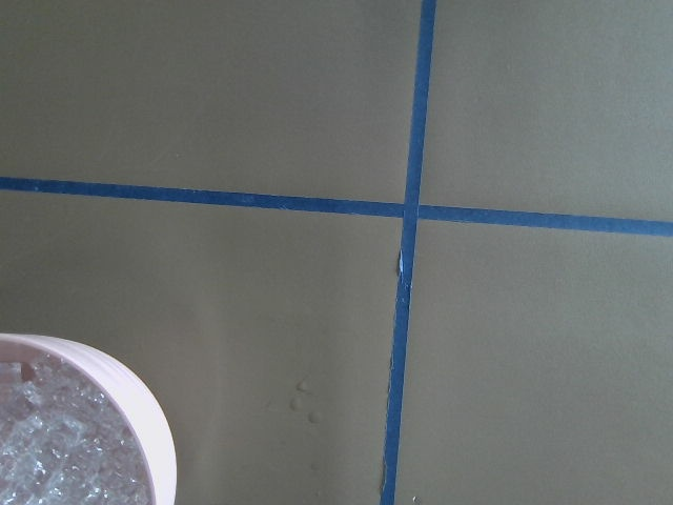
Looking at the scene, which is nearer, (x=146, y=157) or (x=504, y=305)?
(x=504, y=305)

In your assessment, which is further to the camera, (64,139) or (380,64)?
(64,139)

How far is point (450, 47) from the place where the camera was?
34.6 centimetres

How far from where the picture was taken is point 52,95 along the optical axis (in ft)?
1.234

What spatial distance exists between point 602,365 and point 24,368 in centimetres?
40.4

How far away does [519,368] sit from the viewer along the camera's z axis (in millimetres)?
345

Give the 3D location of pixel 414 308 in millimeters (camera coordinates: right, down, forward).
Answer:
(56, 42, 351)

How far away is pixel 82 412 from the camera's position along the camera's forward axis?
331 mm

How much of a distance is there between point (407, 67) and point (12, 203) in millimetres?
321

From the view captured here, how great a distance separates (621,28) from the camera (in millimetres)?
335

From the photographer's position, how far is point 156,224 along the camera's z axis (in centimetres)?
36.9

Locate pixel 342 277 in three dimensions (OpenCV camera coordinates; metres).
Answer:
(0.003, 0.019, 0.356)

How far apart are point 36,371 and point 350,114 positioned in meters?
0.286

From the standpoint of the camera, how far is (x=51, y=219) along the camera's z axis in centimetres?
37.8

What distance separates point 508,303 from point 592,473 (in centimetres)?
13.3

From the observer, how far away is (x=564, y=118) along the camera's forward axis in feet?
1.114

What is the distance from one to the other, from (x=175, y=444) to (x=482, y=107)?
33.7cm

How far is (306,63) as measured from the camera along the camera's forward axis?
1.170 feet

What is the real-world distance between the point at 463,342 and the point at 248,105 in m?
0.234

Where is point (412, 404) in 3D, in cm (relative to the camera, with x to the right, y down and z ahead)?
(5.4, 11.1, 35.2)
